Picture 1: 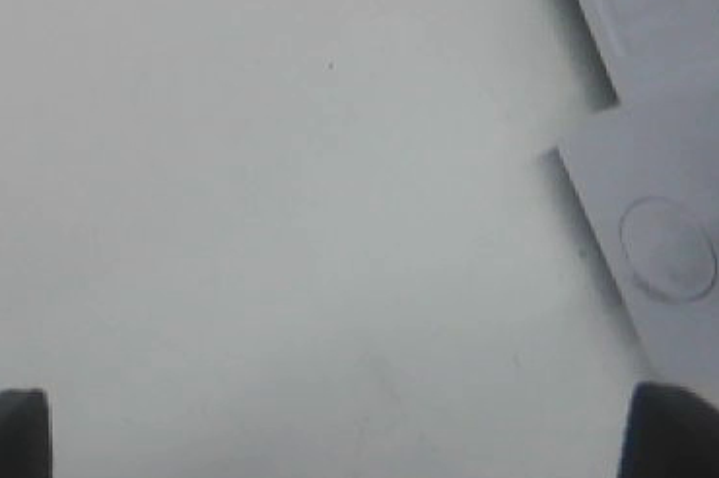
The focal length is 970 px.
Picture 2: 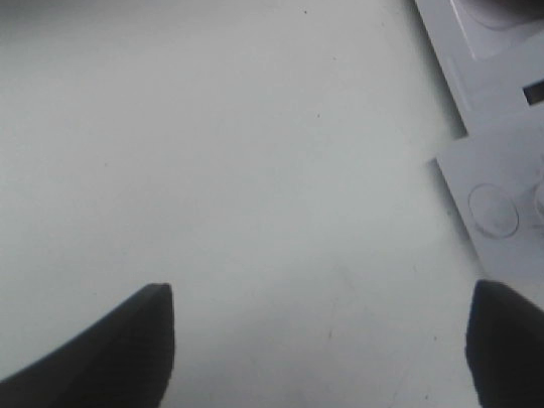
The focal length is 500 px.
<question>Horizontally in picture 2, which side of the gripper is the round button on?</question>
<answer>right</answer>
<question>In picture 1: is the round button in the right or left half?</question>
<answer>right</answer>
